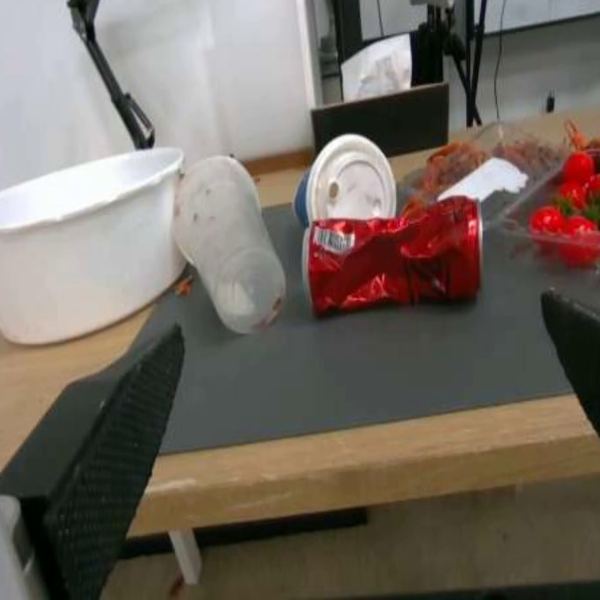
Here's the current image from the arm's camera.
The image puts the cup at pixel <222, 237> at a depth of 13.6 inches.
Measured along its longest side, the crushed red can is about 5.1 inches.
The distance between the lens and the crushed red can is 12.7 inches.
